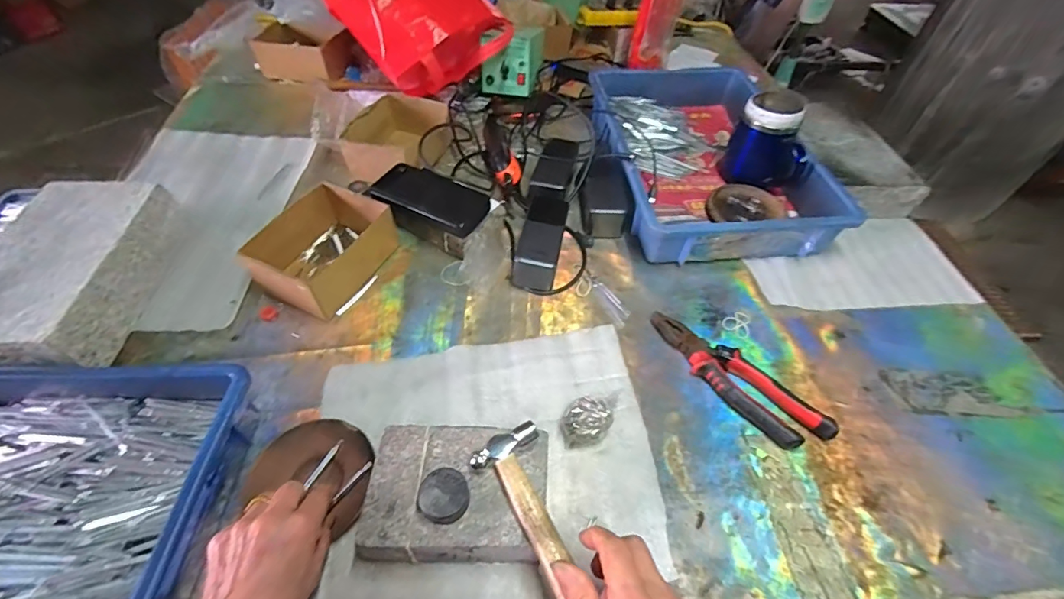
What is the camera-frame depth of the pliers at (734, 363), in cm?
51.2
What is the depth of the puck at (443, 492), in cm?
36.6
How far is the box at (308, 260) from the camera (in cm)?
58.7
